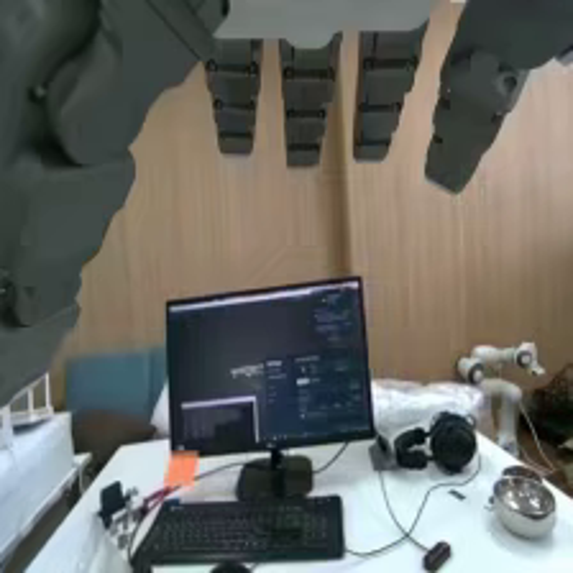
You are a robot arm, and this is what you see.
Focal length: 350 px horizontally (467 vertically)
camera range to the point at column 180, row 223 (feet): 8.6
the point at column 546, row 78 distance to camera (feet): 9.2
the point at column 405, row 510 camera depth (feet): 2.6
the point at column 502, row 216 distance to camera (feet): 9.1
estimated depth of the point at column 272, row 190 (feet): 8.8
